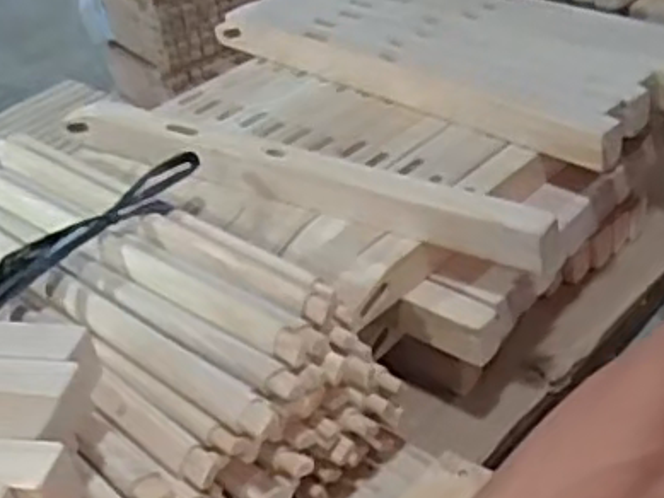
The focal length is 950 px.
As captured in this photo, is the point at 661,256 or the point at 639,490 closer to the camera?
the point at 639,490

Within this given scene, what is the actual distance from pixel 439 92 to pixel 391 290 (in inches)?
10.02

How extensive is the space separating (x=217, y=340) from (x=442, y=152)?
0.333 metres

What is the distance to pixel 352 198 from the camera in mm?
817

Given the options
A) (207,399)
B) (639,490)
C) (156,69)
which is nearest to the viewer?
(639,490)

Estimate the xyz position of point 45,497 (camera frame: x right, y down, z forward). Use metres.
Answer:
(-0.149, 0.129, 0.493)

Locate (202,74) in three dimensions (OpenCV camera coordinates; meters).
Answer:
(-0.353, -0.475, 2.637)

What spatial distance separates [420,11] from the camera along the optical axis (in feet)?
3.580

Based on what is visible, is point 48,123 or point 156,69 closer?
point 48,123

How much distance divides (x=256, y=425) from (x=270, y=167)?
297 millimetres

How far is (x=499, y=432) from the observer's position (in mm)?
831

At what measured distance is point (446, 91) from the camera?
37.45 inches

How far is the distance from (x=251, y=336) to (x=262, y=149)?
24.6 cm

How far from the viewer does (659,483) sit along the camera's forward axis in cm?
47.6

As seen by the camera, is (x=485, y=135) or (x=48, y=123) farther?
(x=48, y=123)

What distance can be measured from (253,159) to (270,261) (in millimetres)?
161

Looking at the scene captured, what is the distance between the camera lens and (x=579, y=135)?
0.872m

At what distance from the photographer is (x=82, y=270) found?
0.784 m

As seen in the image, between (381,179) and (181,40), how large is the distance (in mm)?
1811

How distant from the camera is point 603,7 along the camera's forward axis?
113.8 centimetres

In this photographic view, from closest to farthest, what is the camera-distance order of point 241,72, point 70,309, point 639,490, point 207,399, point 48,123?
point 639,490, point 207,399, point 70,309, point 241,72, point 48,123

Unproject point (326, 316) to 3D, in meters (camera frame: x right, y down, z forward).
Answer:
(-0.004, 0.050, 0.702)

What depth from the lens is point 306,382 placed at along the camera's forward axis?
679 millimetres
